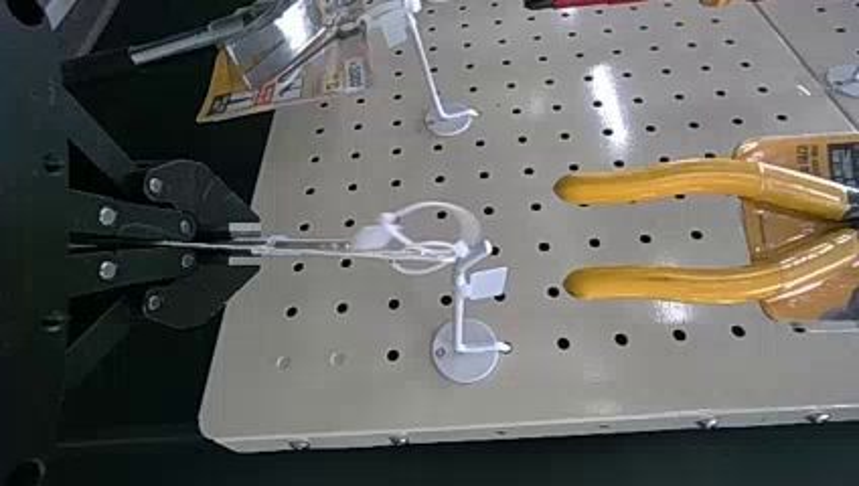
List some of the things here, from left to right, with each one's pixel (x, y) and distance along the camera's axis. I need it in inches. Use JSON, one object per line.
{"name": "metal tool with black handle", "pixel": [264, 41], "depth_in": 8.8}
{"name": "white pegboard hook", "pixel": [396, 19], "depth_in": 10.0}
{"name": "white pegboard hook", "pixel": [466, 349], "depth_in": 8.6}
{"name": "yellow handled pliers", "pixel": [791, 270], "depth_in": 5.8}

